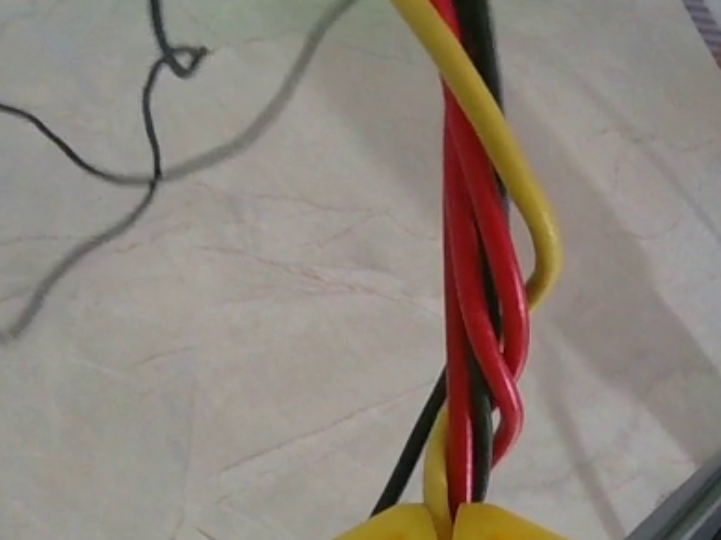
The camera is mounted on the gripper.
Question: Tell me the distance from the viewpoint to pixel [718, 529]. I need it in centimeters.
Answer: Estimated at 32.4 centimeters.

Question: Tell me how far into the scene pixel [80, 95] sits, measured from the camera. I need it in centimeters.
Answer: 24.2 centimeters, roughly.

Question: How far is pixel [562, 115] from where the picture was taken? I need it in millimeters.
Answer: 394 millimeters.

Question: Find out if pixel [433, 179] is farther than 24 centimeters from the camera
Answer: yes

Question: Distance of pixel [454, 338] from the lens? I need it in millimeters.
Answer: Looks like 87 millimeters.

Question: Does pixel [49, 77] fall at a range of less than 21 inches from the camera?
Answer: yes

